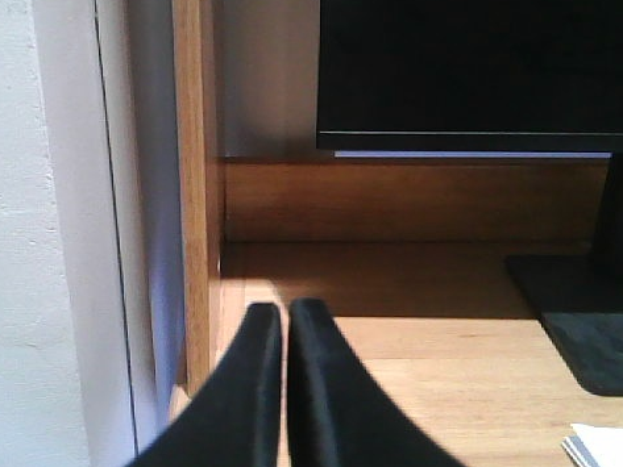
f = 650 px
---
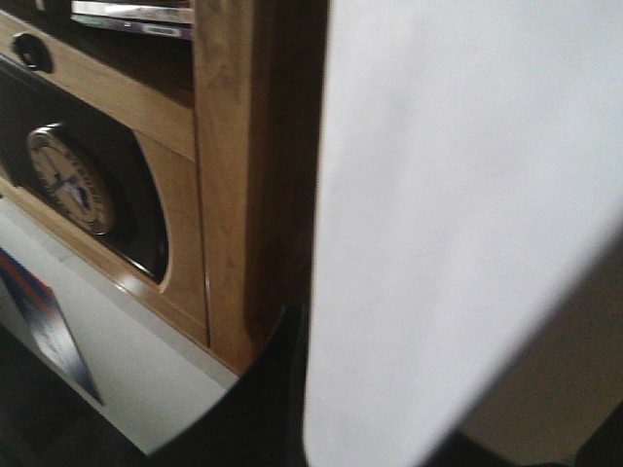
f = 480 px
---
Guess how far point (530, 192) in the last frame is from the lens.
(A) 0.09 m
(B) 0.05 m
B
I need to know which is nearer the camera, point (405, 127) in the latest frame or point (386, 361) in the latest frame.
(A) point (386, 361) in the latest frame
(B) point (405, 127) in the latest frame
B
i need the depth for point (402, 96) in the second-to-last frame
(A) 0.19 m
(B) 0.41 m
B
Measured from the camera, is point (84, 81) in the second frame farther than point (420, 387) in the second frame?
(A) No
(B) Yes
B
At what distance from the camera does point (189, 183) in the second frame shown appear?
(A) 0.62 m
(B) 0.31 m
A
